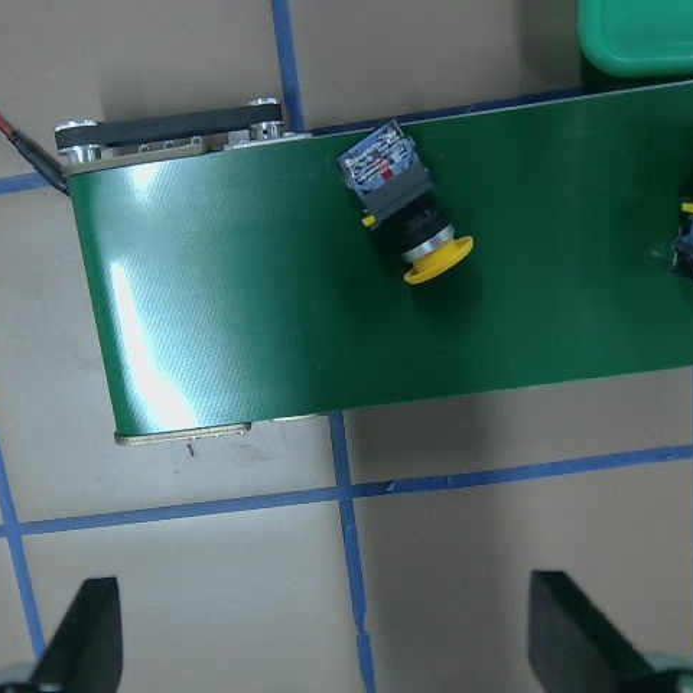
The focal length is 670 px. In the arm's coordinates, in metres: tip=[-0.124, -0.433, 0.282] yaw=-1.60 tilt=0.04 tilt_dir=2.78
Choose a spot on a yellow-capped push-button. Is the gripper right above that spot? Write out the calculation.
Yellow-capped push-button: pixel (404, 202)
Going straight down, the gripper lands at: (297, 391)
Gap right in the picture ~ 0.054 m
Gap up in the picture ~ 0.101 m
Picture right, in the arm's axes = (cos(yaw), sin(yaw)) = (cos(-1.60), sin(-1.60)) = (-0.029, -1.000)
Picture up, in the arm's axes = (-sin(yaw), cos(yaw)) = (1.000, -0.029)
Move = gap right * picture right + gap up * picture up = 0.054 * (-0.029, -1.000) + 0.101 * (1.000, -0.029) = (0.099, -0.057) m
Goal = tip + move = (-0.124, -0.433) + (0.099, -0.057) = (-0.025, -0.490) m
Length of the move = sqrt(0.099**2 + (-0.057)**2) = 0.114 m
Lined up (within 0.02 m)? 0.114 >= 0.02, so no
